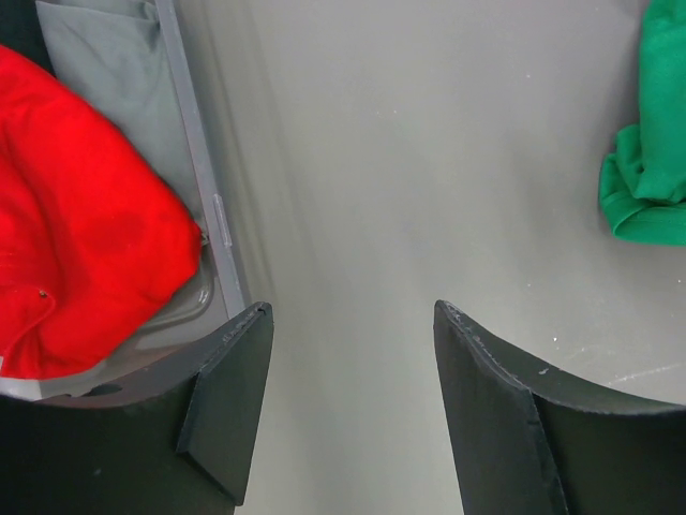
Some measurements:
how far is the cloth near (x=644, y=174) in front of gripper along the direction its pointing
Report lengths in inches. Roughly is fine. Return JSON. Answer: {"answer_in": 6}
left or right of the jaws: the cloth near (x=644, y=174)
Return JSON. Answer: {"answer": "right"}
